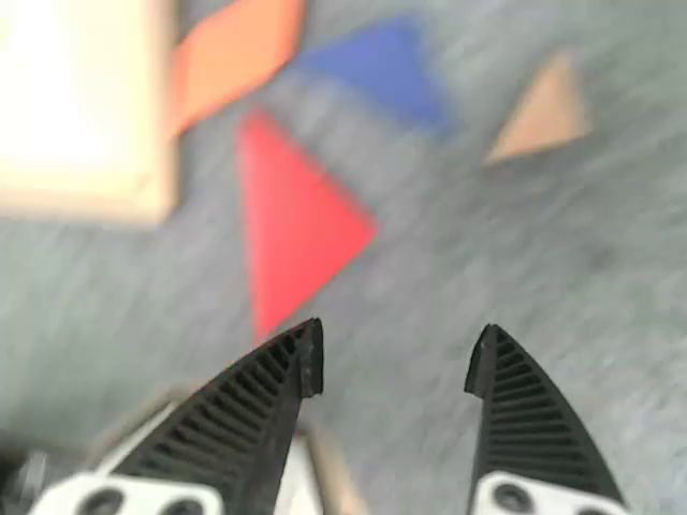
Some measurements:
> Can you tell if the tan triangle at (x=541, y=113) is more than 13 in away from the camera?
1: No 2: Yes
1
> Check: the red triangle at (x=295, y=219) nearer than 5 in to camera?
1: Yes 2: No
2
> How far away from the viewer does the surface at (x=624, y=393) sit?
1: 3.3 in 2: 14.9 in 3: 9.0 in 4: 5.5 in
3
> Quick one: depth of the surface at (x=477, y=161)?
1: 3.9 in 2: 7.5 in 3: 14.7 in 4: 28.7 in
2
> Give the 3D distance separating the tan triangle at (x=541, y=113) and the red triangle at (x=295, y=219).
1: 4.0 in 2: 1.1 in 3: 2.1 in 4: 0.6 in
1
